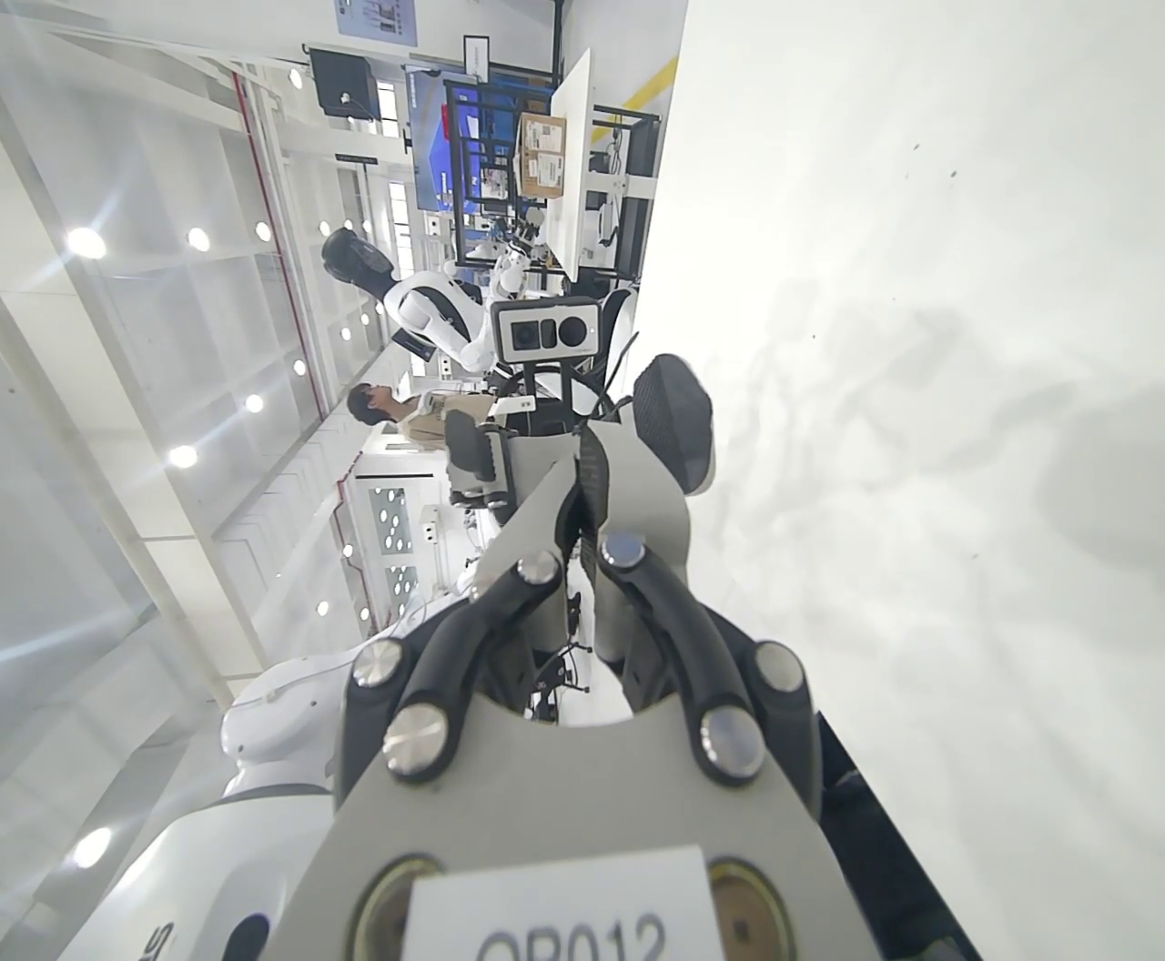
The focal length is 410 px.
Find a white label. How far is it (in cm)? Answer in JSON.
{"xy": [644, 905], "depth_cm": 4.5}
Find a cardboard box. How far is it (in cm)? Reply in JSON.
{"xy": [540, 158], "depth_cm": 145.3}
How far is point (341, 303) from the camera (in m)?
5.85
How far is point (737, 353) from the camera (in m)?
0.33
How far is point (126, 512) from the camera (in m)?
4.00
